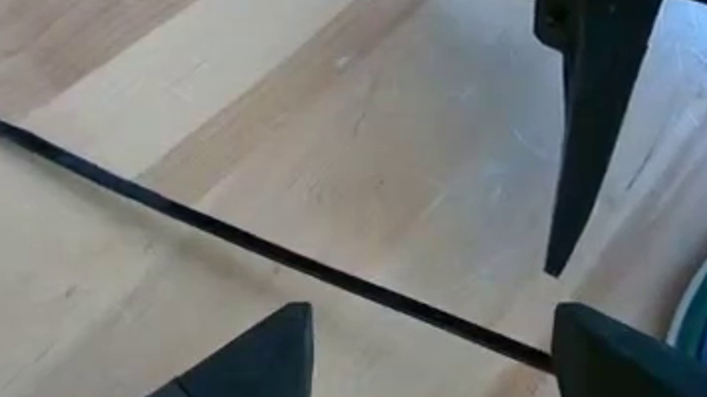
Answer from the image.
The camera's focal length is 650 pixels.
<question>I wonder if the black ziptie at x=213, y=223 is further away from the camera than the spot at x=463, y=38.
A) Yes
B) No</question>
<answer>B) No</answer>
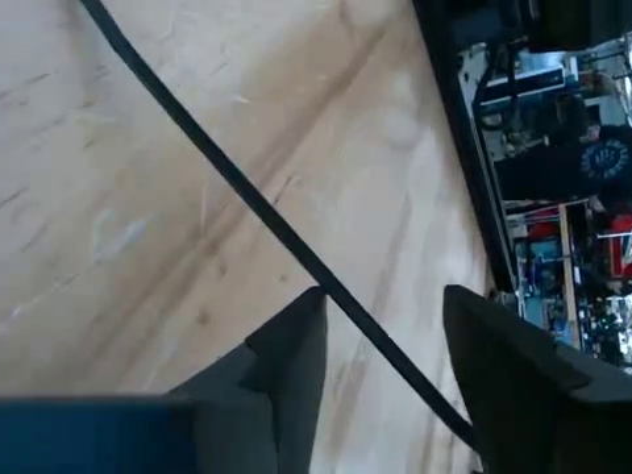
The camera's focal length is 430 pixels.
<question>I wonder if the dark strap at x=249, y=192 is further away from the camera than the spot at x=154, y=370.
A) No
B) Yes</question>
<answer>B) Yes</answer>
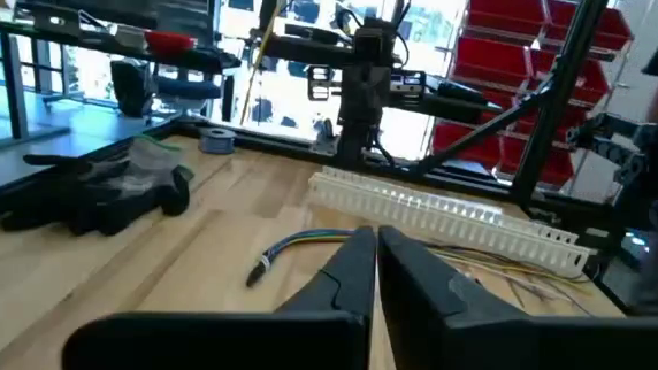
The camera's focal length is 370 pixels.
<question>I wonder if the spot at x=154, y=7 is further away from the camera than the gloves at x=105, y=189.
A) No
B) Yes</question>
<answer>B) Yes</answer>
